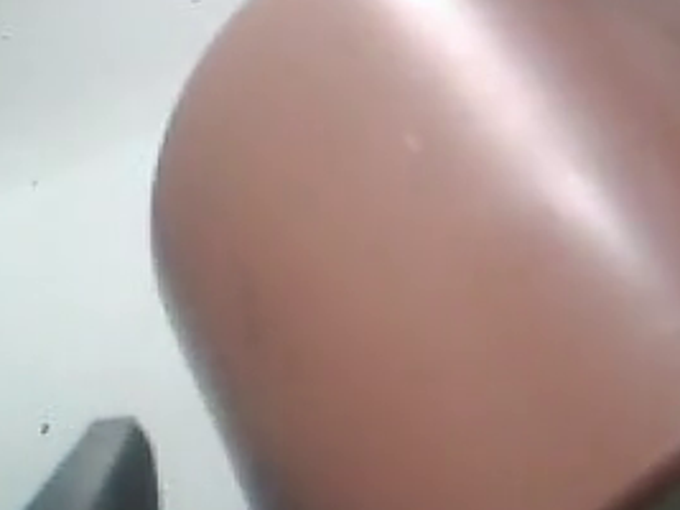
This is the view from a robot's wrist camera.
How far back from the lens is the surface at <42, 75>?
About 0.462 meters.

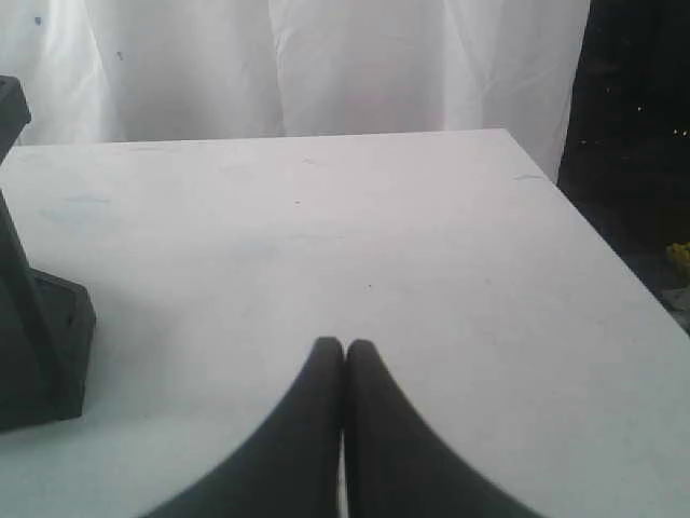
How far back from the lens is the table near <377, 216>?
About 0.531 meters.

